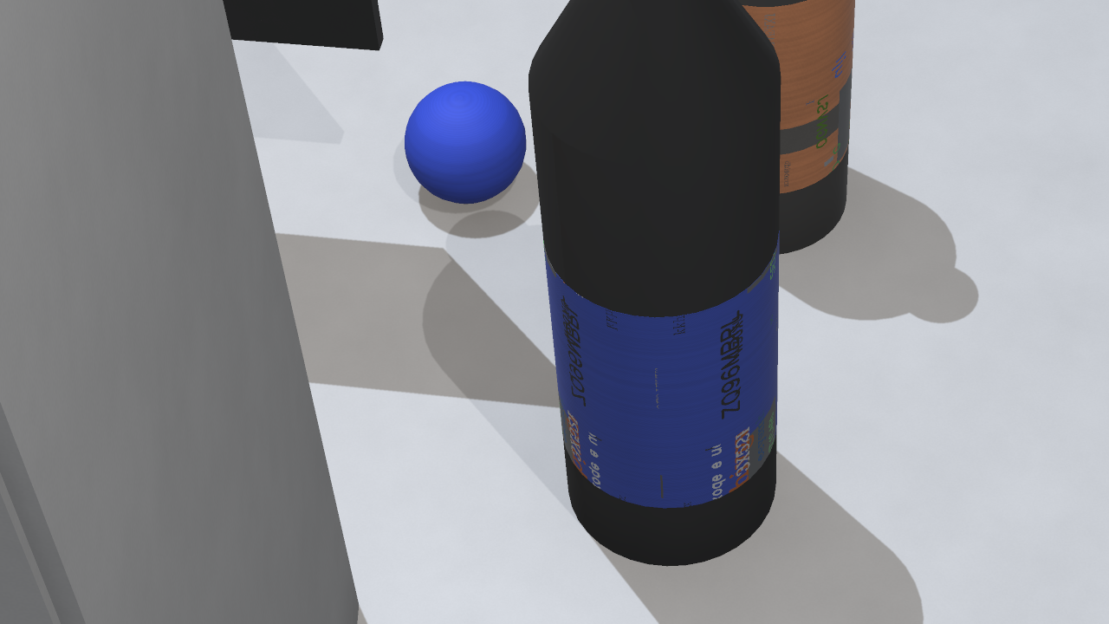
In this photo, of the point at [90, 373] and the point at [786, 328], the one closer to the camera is the point at [90, 373].
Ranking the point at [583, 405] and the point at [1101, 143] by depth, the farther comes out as the point at [1101, 143].
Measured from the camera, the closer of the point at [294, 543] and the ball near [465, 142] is the point at [294, 543].
